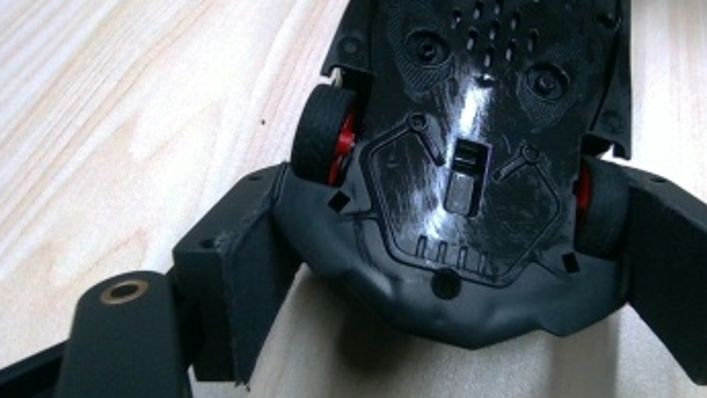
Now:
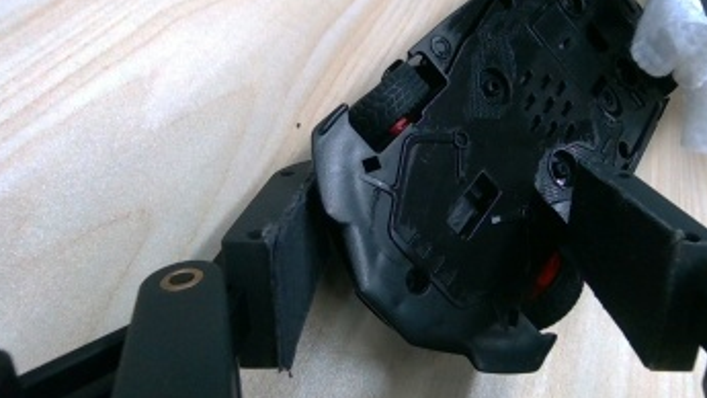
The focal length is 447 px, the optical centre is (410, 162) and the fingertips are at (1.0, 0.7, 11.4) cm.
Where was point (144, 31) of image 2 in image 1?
[124, 83]
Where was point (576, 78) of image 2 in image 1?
out of view
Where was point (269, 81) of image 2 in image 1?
[232, 90]
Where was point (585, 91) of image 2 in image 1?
out of view
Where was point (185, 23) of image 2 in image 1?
[155, 64]
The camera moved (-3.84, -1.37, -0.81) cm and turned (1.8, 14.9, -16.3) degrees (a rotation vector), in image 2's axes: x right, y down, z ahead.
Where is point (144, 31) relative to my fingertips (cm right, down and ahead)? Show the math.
In image 1: (124, 83)
Lens distortion: small
Without the rotation = (124, 83) rotated by (-1.8, -14.9, 16.3) degrees = (-28, -32)
Shift in x = -28 - 144 = -172 px
Pixels from centre = -28 - 410 = -438 px
Depth = (focal length × move right - pixels from centre × move ahead) / shift = (447 × (-3.84) - (-438) × (-0.81)) / (-172) = (-1716.48 - 354.78) / (-172) = -2071.26 / (-172) = 12.0 cm
Right of the camera = (x - centre x) × depth / focal length = (144 - 410) × 12.0 / 447 = -7.1 cm
Down from the camera = (y - centre y) × depth / focal length = (31 - 162) × 12.0 / 447 = -3.5 cm
From the fingertips = (right, down, depth) - fingertips = (-7.1, -3.5, 12.0) - (1.0, 0.7, 11.4) = (-8.1, -4.2, 0.6) cm
Between the fingers? no
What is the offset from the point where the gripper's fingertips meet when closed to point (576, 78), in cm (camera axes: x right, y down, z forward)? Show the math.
In image 1: out of view, so can't triangulate
Depth by eye ≈ 10.4 cm
Right of the camera = (x - centre x) × depth / focal length = (576 - 410) × 10.4 / 447 = 3.9 cm
Down from the camera = (y - centre y) × depth / focal length = (78 - 162) × 10.4 / 447 = -2.0 cm
From the fingertips = (right, down, depth) - fingertips = (3.9, -2.0, 10.4) - (1.0, 0.7, 11.4) = (2.9, -2.7, -1.0) cm
Between the fingers? no
